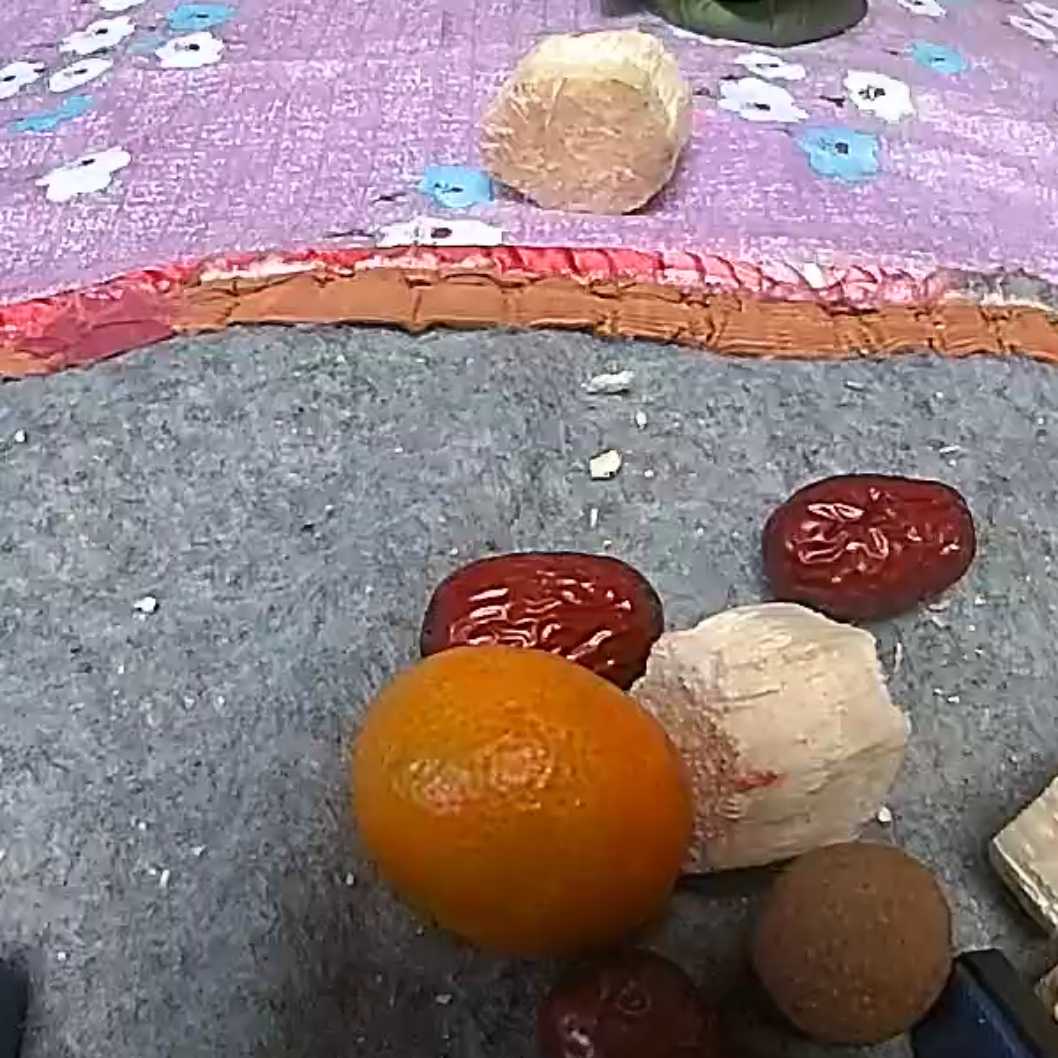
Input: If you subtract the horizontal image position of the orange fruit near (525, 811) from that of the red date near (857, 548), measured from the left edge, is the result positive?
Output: yes
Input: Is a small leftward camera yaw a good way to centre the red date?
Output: no
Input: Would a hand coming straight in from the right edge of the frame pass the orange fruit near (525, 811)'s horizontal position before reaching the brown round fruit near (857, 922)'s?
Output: no
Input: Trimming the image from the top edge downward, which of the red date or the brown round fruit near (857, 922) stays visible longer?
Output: the brown round fruit
